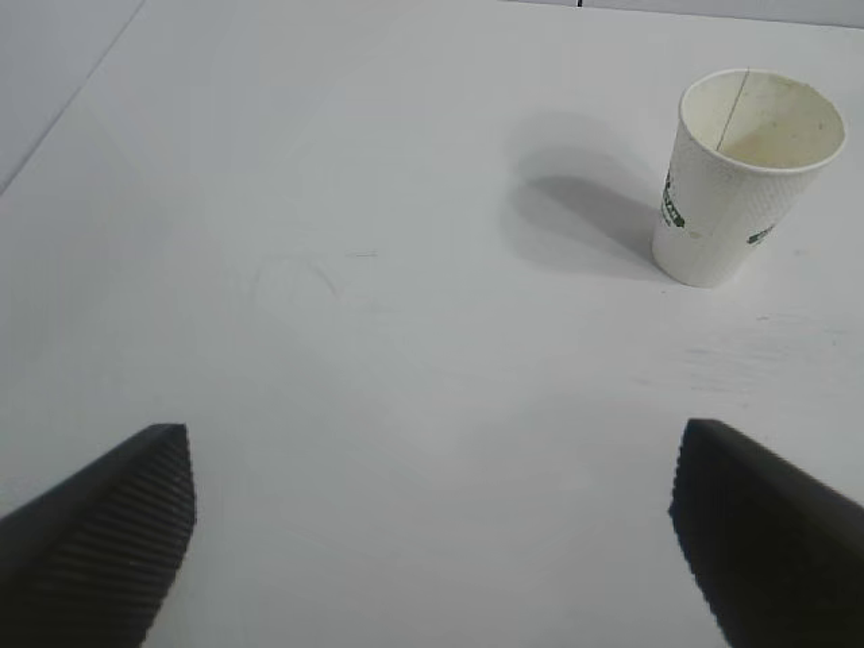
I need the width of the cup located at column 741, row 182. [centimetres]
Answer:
7.8
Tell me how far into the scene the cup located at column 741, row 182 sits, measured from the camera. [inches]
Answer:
14.5
